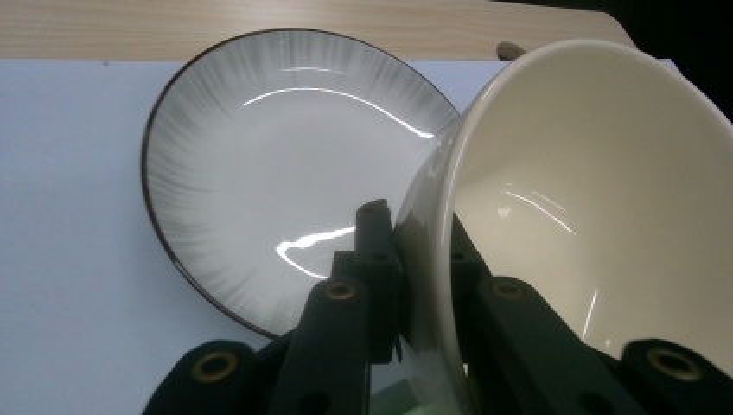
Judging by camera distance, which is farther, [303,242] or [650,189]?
[303,242]

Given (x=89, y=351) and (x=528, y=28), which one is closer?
(x=89, y=351)

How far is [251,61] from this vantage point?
199mm

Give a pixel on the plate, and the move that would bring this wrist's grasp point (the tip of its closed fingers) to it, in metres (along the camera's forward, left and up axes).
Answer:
(286, 173), offset (0.087, 0.053, 0.024)

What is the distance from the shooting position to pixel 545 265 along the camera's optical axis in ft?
0.451

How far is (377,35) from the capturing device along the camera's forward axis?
0.996 feet

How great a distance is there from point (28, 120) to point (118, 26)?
0.302 ft

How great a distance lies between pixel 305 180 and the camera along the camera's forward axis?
7.95 inches

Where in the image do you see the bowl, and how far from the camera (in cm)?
(588, 215), 13.0 cm

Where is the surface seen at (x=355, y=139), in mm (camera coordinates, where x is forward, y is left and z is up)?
(223, 6, 40)

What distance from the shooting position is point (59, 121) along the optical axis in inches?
6.82

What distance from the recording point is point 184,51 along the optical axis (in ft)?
0.778

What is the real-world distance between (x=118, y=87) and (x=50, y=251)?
0.088m

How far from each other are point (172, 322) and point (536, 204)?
15.4 centimetres

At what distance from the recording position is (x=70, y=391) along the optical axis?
13.7 centimetres

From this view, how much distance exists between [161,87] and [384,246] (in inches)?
7.05

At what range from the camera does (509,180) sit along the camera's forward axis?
13.8cm

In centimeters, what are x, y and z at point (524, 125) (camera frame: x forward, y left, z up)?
(11.3, -4.8, 2.5)

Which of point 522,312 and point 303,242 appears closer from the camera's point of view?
point 522,312
